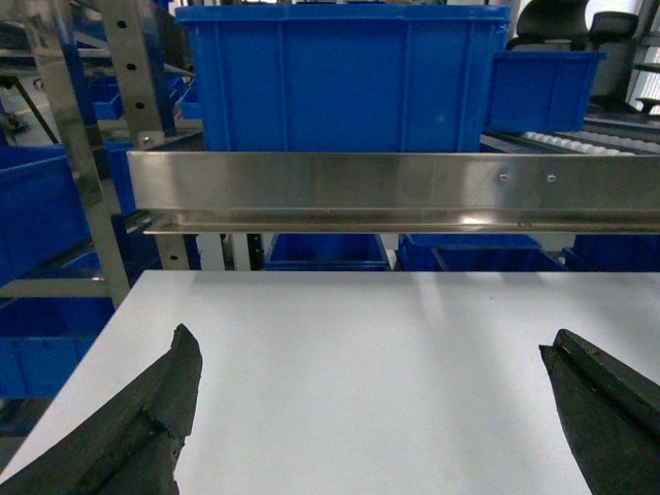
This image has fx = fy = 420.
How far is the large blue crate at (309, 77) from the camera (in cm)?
47.3
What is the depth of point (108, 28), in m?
0.529
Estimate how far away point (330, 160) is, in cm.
48.3
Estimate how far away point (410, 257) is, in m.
1.354
